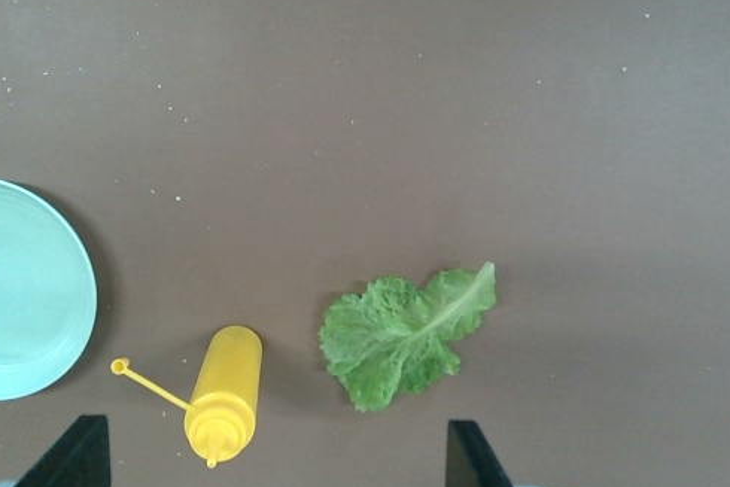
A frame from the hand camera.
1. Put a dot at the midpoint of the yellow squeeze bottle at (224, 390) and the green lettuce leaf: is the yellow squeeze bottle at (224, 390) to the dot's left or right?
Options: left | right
left
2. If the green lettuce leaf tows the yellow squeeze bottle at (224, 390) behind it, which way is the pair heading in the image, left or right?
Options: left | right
right
